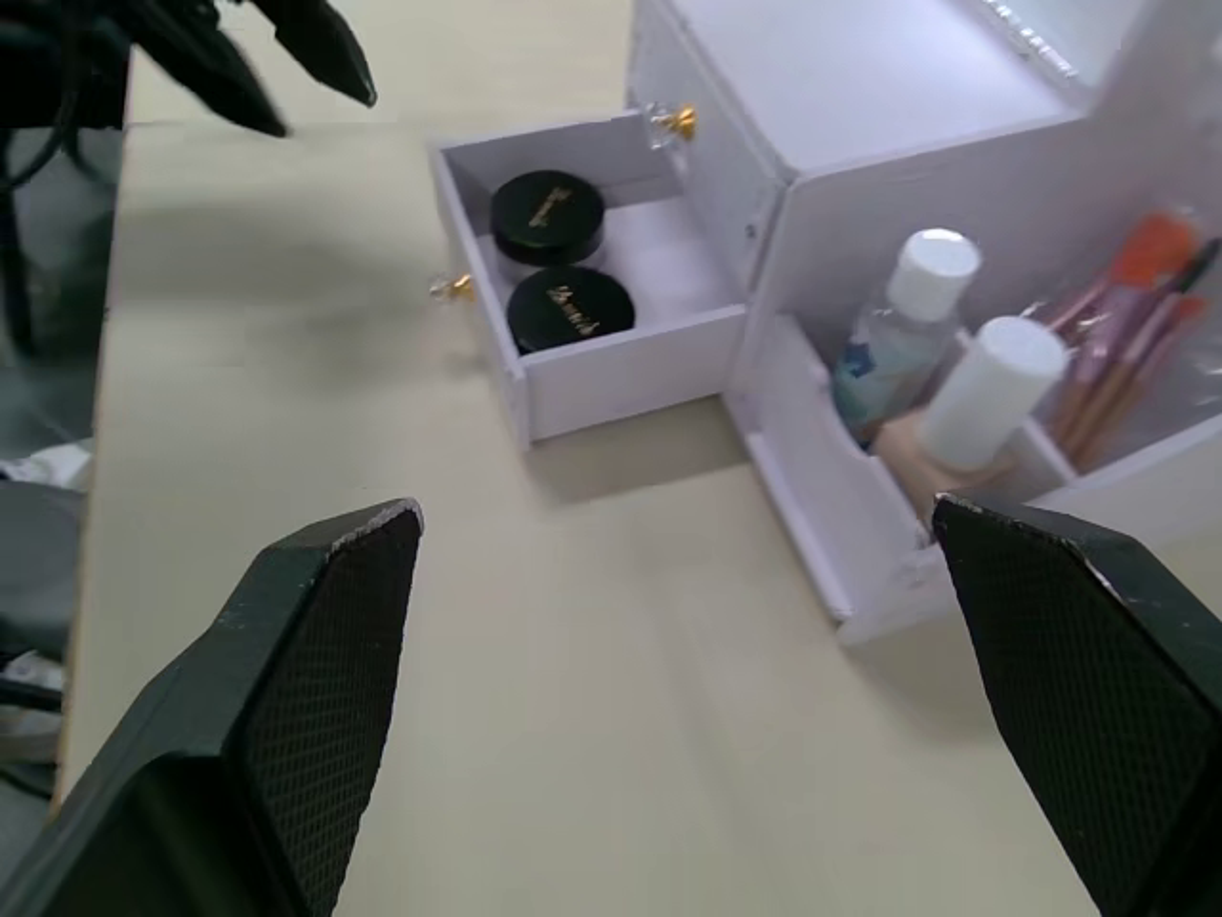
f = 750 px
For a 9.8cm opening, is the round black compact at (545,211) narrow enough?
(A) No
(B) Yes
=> B
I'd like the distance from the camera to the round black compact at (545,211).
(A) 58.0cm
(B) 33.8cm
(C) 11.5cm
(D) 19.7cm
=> B
